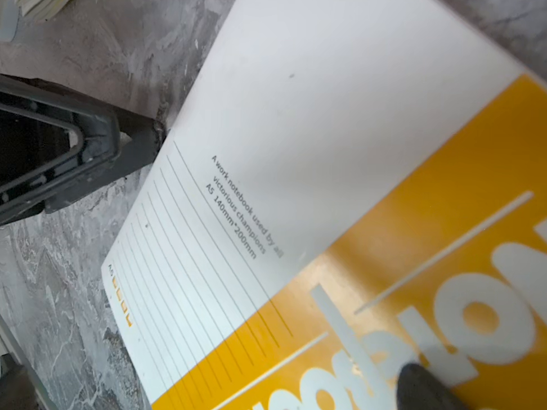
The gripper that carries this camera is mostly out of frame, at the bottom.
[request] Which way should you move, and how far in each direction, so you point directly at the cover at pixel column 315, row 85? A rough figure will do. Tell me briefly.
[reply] It needs 28 mm right and 58 mm up.
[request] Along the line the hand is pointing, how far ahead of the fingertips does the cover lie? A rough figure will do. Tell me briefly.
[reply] About 55 mm.
